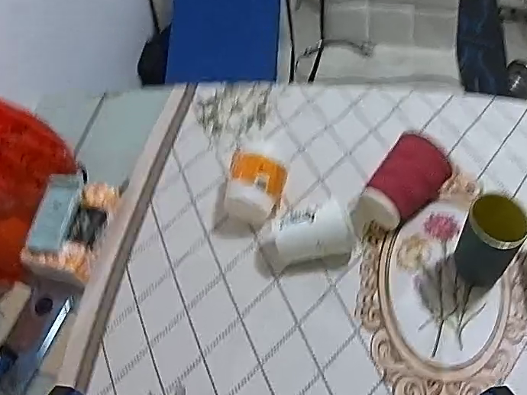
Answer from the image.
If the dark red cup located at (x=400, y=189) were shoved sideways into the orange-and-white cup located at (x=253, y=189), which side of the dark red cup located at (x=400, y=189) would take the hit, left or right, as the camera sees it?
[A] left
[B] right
A
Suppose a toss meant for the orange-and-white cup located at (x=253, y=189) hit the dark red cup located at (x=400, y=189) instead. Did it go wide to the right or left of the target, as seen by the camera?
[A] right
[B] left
A
